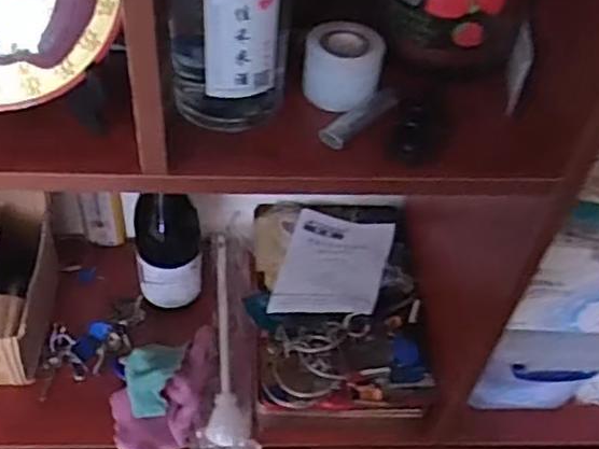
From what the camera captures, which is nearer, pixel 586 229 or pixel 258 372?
pixel 586 229

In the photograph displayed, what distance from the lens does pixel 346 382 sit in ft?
2.525

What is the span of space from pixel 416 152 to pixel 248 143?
0.124 meters

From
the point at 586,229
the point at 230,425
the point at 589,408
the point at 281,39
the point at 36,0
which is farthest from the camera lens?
the point at 589,408

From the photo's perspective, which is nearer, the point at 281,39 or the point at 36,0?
the point at 36,0

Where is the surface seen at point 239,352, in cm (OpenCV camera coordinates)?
(-7.4, 15.7, 85.7)

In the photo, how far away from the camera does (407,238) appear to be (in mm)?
930

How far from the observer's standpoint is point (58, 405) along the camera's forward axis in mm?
820

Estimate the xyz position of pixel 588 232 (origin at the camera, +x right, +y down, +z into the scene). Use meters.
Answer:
(0.264, 0.007, 0.651)

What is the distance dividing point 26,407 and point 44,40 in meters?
0.521

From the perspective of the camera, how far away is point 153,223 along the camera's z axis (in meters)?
0.801

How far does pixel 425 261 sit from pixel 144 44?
0.536 metres

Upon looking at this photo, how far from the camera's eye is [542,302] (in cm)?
68.1

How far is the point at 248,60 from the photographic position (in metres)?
0.465

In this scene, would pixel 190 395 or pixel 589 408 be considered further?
pixel 589 408

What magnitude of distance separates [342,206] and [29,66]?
0.564m

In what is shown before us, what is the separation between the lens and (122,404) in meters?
0.802

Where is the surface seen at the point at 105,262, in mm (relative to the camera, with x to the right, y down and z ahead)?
(-268, 52, 956)

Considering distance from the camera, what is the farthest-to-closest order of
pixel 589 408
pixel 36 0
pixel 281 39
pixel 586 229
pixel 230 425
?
pixel 589 408, pixel 230 425, pixel 586 229, pixel 281 39, pixel 36 0

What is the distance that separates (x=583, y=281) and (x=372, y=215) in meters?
0.343

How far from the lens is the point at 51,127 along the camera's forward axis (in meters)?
0.495

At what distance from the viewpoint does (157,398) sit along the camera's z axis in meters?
0.797

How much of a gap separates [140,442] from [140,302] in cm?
18.6
